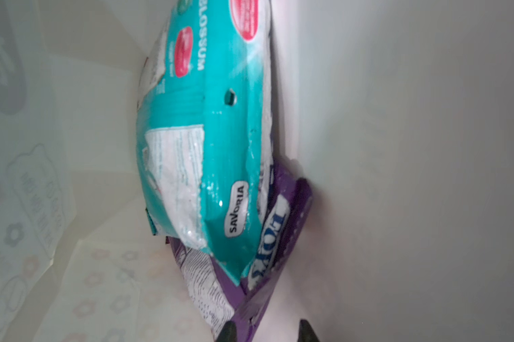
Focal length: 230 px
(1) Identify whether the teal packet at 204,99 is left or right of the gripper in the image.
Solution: left
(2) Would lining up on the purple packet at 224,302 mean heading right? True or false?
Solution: false
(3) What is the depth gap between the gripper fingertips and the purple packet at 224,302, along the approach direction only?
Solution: ~3.5 cm
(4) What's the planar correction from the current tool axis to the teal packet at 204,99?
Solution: 2.2 cm to the left and 8.0 cm up
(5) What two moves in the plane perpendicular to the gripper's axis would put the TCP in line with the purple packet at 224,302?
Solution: 2.1 cm to the left and 2.4 cm down
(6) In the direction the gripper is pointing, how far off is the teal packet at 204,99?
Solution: ~3.6 cm
